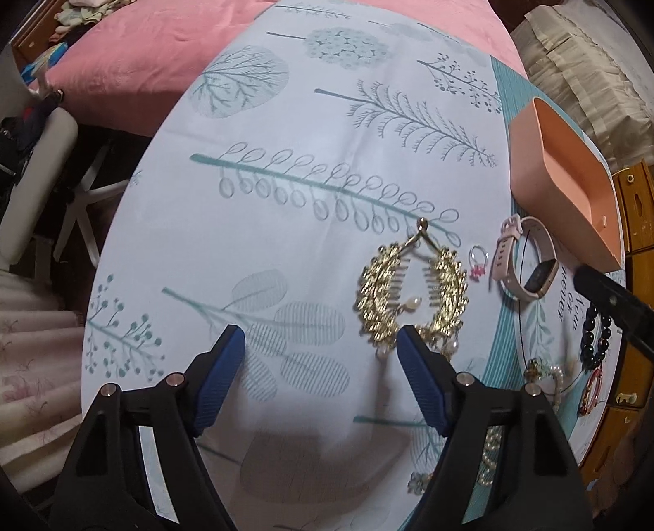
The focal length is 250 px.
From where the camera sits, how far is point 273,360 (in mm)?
138

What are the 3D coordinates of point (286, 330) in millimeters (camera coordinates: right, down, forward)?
(-23, 37, 141)

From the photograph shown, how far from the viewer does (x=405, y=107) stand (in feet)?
0.561

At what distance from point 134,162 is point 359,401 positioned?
116.6cm

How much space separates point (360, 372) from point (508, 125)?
269 mm

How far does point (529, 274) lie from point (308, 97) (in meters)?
0.226

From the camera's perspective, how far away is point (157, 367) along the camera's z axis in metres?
0.131

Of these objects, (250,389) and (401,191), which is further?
(401,191)

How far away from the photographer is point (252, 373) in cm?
13.6

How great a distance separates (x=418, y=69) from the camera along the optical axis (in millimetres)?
182

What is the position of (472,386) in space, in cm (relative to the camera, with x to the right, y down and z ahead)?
(4.8, 4.0, 6.7)

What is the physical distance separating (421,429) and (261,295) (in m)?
0.138

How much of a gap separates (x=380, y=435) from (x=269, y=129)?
0.221m

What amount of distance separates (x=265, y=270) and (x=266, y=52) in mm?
209

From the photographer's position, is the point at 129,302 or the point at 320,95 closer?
the point at 129,302

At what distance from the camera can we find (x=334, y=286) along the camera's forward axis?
0.147 metres

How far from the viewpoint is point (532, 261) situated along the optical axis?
0.526 feet

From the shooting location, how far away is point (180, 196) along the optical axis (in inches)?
5.84

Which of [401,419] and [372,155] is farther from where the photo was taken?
[372,155]

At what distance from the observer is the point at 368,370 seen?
14.1cm

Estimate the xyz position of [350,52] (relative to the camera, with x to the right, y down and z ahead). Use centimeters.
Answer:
(2.4, -20.2, 17.9)
